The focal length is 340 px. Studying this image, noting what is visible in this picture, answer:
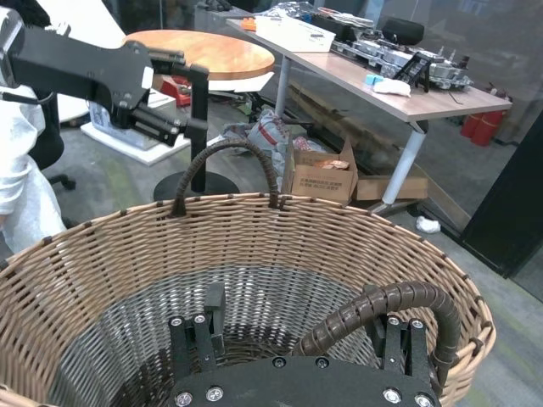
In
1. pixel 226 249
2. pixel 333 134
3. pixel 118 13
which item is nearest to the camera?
pixel 226 249

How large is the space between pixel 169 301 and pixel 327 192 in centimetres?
117.7

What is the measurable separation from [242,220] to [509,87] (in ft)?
4.999

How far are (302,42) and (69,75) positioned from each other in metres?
1.469

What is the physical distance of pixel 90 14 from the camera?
212.3cm

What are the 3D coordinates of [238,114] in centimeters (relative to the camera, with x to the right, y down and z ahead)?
(-26.2, -73.1, 268.1)

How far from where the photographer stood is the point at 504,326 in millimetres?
1362

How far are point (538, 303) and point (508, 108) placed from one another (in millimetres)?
876

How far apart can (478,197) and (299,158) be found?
904 mm

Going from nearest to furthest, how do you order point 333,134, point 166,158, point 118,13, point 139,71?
1. point 139,71
2. point 166,158
3. point 333,134
4. point 118,13

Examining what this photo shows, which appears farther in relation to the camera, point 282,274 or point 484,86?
point 484,86

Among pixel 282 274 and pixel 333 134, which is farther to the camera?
pixel 333 134

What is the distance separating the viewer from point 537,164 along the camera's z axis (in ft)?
4.479

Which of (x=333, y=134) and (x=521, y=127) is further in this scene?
(x=333, y=134)

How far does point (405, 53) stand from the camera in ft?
4.462

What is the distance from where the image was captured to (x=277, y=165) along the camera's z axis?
198.3cm

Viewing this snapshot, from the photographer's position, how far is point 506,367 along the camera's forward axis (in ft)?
3.980

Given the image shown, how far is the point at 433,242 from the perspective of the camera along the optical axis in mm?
1727

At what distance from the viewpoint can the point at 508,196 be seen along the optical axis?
1.482 m

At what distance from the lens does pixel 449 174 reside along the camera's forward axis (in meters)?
1.737

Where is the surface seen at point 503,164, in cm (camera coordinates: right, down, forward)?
(105.4, -18.4, 150.7)

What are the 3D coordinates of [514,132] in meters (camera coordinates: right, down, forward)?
(1.052, -0.315, 1.434)

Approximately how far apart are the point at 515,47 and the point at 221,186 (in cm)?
144.7
